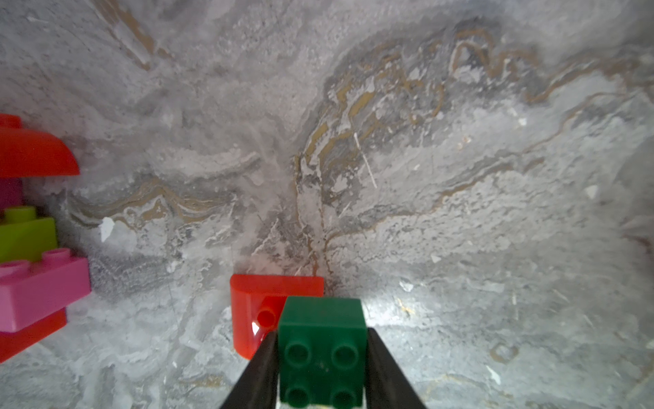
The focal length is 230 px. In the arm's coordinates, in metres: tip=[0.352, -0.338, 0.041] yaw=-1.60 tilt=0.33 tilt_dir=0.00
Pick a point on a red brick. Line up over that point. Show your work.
Red brick: at (247, 311)
Spot straight below the gripper: (321, 339)
Error right in the image ≈ -0.033 m
Error up in the image ≈ 0.006 m
Image right, in the arm's axes = (cos(yaw), sin(yaw)) = (cos(-1.60), sin(-1.60)) = (-0.029, -1.000)
Image up, in the arm's axes = (-sin(yaw), cos(yaw)) = (1.000, -0.029)
Move = error right * image right + error up * image up = -0.033 * (-0.029, -1.000) + 0.006 * (1.000, -0.029) = (0.007, 0.033) m
Goal = tip + move = (0.352, -0.338) + (0.007, 0.033) = (0.359, -0.305) m
Distance to move = sqrt(0.007^2 + 0.033^2) = 0.034 m
Lined up before moving (within 0.02 m)? 0.034 >= 0.02, so no
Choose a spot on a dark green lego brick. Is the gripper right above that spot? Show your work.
Dark green lego brick: at (322, 329)
Spot straight below the gripper: (321, 339)
Error right in the image ≈ 0.001 m
Error up in the image ≈ 0.013 m
Image right, in the arm's axes = (cos(yaw), sin(yaw)) = (cos(-1.60), sin(-1.60)) = (-0.029, -1.000)
Image up, in the arm's axes = (-sin(yaw), cos(yaw)) = (1.000, -0.029)
Move = error right * image right + error up * image up = 0.001 * (-0.029, -1.000) + 0.013 * (1.000, -0.029) = (0.013, -0.001) m
Goal = tip + move = (0.352, -0.338) + (0.013, -0.001) = (0.365, -0.339) m
Distance to move = sqrt(0.013^2 + (-0.001)^2) = 0.013 m
Lined up (within 0.02 m)? 0.013 < 0.02, so yes
